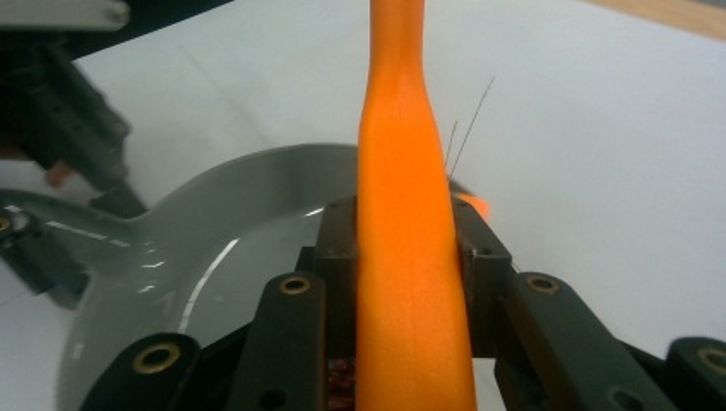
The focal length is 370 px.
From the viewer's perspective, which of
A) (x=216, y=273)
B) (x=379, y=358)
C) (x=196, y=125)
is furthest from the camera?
(x=196, y=125)

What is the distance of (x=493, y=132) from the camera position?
0.230 metres

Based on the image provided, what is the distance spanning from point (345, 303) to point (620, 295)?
5.57 inches

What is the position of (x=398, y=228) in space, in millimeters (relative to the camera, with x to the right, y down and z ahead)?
(9, 5, 87)

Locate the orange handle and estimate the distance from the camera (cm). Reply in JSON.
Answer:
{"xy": [408, 214], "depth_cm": 8.9}

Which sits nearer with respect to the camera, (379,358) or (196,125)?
(379,358)

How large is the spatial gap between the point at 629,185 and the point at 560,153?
0.038 meters

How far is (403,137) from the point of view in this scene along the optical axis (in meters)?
0.101

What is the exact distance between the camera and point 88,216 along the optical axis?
0.555 feet

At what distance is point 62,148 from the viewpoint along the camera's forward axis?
0.168 metres

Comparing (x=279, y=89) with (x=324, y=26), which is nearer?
(x=279, y=89)

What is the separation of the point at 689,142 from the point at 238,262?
0.848 feet

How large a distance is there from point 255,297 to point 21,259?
91mm

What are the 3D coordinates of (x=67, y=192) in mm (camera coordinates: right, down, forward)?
(-185, -9, 232)

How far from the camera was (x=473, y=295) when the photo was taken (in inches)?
3.09

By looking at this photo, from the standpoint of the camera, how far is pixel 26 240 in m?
0.142

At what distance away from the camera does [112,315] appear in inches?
6.22

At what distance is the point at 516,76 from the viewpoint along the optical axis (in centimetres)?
26.3
